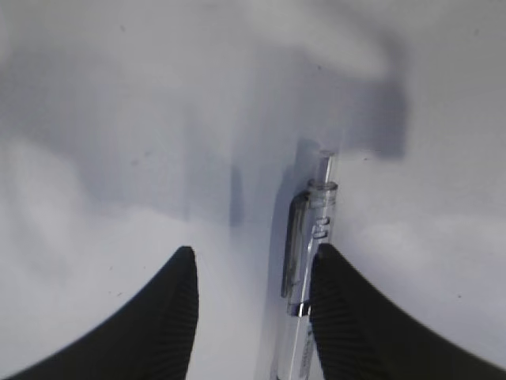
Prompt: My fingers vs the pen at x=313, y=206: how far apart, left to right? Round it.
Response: 1 in to the right

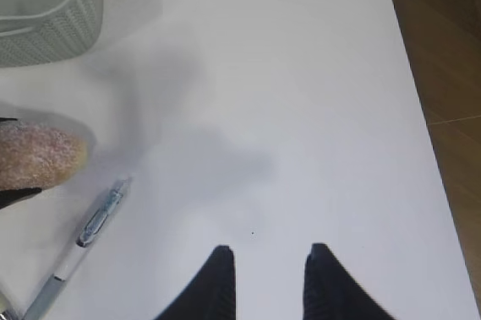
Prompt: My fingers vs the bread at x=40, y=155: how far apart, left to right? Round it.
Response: 7 in to the left

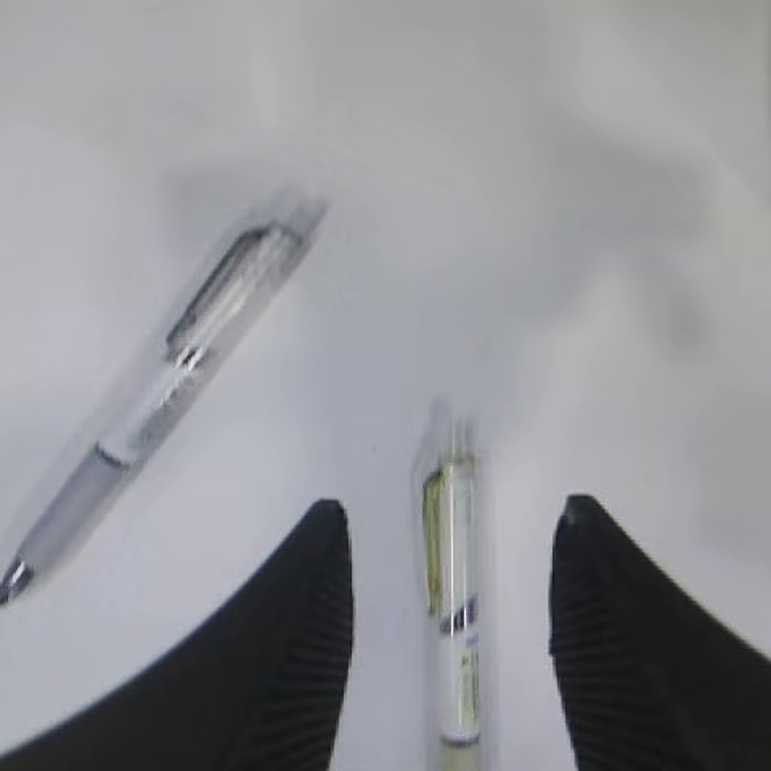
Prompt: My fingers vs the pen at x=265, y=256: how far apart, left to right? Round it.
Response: 2 in to the left

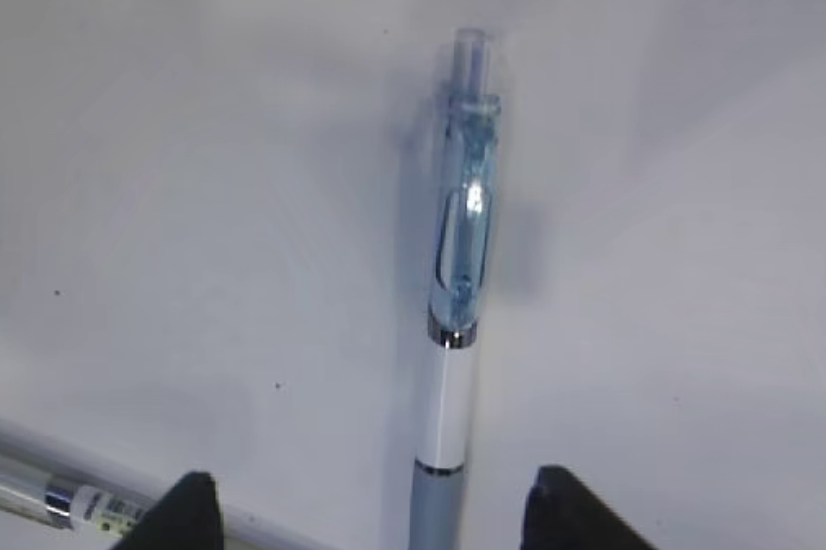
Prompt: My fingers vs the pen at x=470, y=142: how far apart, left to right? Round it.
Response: 1 in to the right

